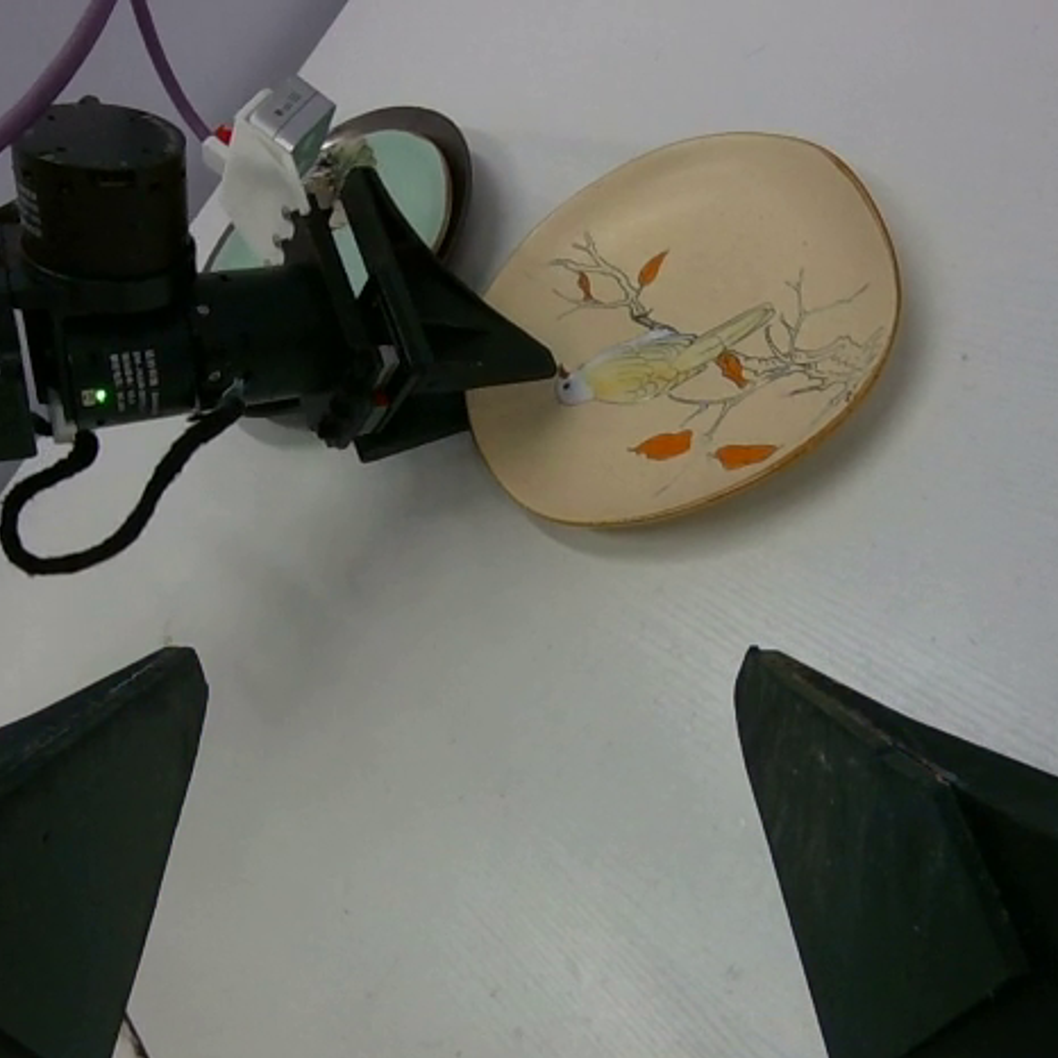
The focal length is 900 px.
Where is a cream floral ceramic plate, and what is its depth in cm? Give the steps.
Position in the image: (711, 294)
Endpoints: (476, 430), (882, 227)
Size in pixels = sqrt((882 - 476)^2 + (430 - 227)^2) = 454 px
True size: about 18.9 cm
Distance from the camera = focal length * true size / size in pixels = 900 * 18.9 / 454 = 37.5 cm
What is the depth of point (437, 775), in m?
0.39
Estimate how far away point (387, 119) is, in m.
0.58
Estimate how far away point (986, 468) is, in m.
0.32
